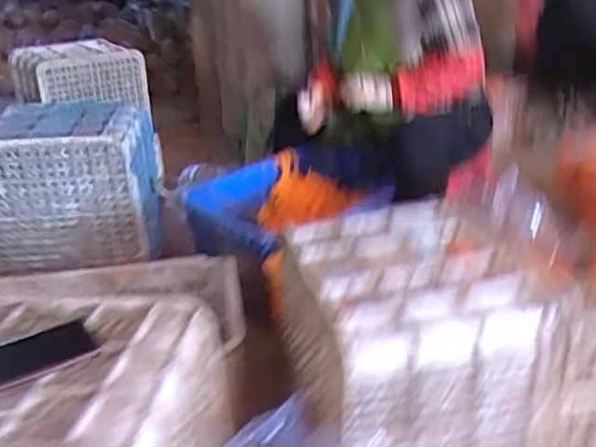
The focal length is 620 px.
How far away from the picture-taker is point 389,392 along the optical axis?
68.2 cm

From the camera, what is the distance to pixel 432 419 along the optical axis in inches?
27.90

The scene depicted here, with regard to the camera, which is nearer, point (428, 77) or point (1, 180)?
point (1, 180)

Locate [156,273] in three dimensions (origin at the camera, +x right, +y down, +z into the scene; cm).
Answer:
(-31.1, 11.0, 136.8)

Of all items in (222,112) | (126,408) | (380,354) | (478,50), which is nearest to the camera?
(126,408)

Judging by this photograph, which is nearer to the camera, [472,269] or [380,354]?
[380,354]

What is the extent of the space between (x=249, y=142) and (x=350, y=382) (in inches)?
72.32

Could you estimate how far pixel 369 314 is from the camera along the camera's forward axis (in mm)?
699

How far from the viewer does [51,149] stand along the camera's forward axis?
1.38 metres

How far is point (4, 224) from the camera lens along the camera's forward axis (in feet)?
4.68

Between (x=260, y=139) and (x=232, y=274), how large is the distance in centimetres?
118.3

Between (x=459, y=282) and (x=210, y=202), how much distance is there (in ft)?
2.94

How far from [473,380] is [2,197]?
1.14 meters

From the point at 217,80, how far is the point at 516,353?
2323mm

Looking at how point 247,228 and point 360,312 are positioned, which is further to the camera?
point 247,228

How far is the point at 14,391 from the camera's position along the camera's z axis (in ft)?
1.95

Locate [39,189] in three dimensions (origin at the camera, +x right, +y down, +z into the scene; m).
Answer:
(-0.577, -0.076, 1.397)

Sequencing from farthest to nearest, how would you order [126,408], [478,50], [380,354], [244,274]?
[244,274] → [478,50] → [380,354] → [126,408]

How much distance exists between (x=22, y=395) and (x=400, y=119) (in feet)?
4.49

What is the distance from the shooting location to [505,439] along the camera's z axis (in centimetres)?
74.6

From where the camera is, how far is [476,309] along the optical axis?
2.300 ft

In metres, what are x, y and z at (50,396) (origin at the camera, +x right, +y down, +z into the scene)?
(-0.235, 0.165, 0.593)

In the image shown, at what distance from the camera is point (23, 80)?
7.584 feet
